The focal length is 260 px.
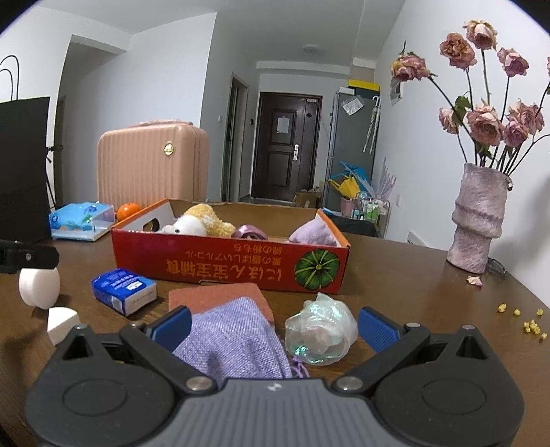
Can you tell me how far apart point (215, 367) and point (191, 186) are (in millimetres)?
512

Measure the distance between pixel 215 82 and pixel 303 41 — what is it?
1.527 metres

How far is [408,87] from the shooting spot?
1.501 m

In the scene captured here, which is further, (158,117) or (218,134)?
(218,134)

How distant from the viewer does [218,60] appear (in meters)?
2.476

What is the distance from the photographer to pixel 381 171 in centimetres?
235.7

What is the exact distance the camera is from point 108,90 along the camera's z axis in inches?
98.35

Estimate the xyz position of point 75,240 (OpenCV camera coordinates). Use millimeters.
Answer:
(-424, -15, 420)

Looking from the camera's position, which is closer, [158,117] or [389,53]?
[389,53]

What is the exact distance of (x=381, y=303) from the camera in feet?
1.080

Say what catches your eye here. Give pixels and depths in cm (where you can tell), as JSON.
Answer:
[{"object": "white round sponge", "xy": [39, 287]}, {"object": "plush sheep", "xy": [198, 220], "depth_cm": 36.6}, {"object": "terracotta cloth", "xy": [220, 297]}, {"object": "lilac cloth", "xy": [234, 340], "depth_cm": 16.8}, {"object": "blue tissue pack", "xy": [124, 291], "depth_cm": 24.6}, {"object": "crumpled clear bag", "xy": [320, 332]}]

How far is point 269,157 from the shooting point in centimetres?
469.7

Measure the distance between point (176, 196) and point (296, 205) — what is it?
12.711ft

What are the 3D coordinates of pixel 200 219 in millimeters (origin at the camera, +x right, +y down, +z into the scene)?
(-113, -43, 370)

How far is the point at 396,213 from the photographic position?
176.3cm

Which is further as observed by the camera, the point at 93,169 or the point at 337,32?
the point at 93,169

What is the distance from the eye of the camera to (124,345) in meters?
0.074

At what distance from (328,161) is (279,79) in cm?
248.6
